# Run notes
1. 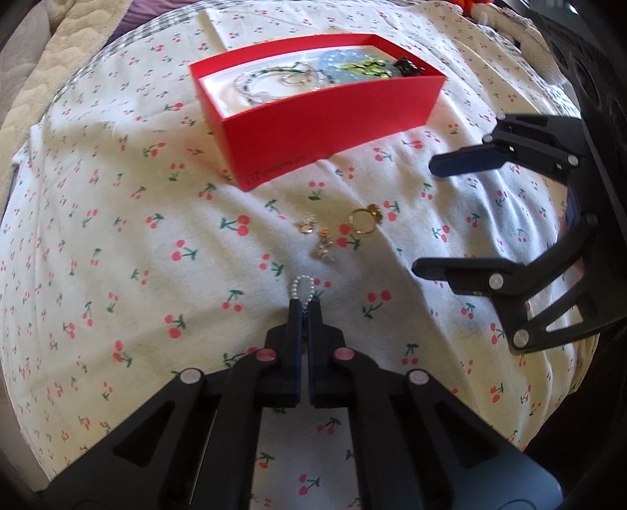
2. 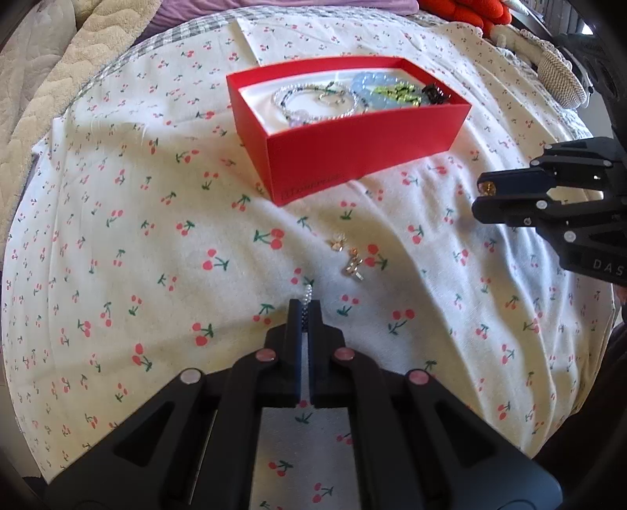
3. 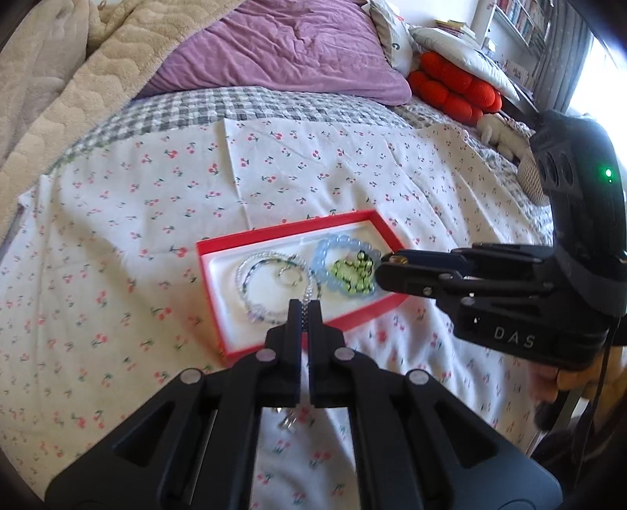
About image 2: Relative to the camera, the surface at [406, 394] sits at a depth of 6.0 cm.
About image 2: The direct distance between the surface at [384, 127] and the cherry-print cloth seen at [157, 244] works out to 16.1 cm.
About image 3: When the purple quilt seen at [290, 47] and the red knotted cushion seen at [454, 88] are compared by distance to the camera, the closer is the purple quilt.
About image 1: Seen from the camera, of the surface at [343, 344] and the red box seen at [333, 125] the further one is the red box seen at [333, 125].
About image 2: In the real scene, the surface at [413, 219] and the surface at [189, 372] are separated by 15.5 cm, point to point.
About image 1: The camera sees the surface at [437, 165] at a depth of 13.8 cm.
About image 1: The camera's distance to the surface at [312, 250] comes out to 13.6 cm.
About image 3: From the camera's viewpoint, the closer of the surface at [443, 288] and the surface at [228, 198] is the surface at [443, 288].
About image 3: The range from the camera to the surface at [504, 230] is 35.1 cm.
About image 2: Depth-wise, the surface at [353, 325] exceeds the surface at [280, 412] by 2.6 cm.
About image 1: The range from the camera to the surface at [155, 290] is 11.8 cm.
